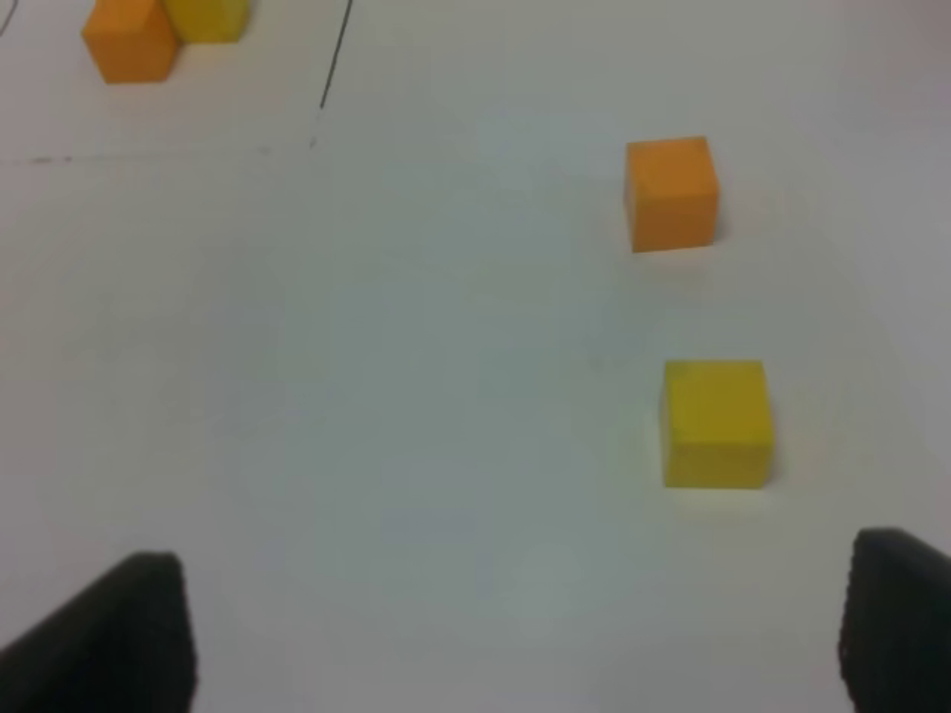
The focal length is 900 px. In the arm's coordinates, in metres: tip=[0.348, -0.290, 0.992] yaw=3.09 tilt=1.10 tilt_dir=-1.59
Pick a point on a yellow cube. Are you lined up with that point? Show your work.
Yellow cube: pixel (715, 407)
Where the gripper would land if lowered vertically: below the image
Gap right in the image ≈ 0.085 m
Gap up in the image ≈ 0.154 m
Image right, in the arm's axes = (cos(yaw), sin(yaw)) = (cos(3.09), sin(3.09)) = (-0.999, 0.052)
Image up, in the arm's axes = (-sin(yaw), cos(yaw)) = (-0.052, -0.999)
Move = gap right · image right + gap up · image up = 0.085 · (-0.999, 0.052) + 0.154 · (-0.052, -0.999) = (-0.093, -0.149) m
New position = tip + move = (0.348, -0.290) + (-0.093, -0.149) = (0.255, -0.439) m
Length of the move = √((-0.093)² + (-0.149)²) = 0.176 m
Lined up (within 0.02 m)? 0.176 ≥ 0.02, so no
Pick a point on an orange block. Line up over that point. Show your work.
Orange block: pixel (672, 193)
Where the gripper would land if lowered vertically: below the image
Gap right in the image ≈ 0.087 m
Gap up in the image ≈ 0.273 m
Image right, in the arm's axes = (cos(yaw), sin(yaw)) = (cos(3.09), sin(3.09)) = (-0.999, 0.052)
Image up, in the arm's axes = (-sin(yaw), cos(yaw)) = (-0.052, -0.999)
Move = gap right · image right + gap up · image up = 0.087 · (-0.999, 0.052) + 0.273 · (-0.052, -0.999) = (-0.101, -0.268) m
New position = tip + move = (0.348, -0.290) + (-0.101, -0.268) = (0.247, -0.558) m
Length of the move = √((-0.101)² + (-0.268)²) = 0.286 m
Lined up to begin with (within 0.02 m)? 0.286 ≥ 0.02, so no
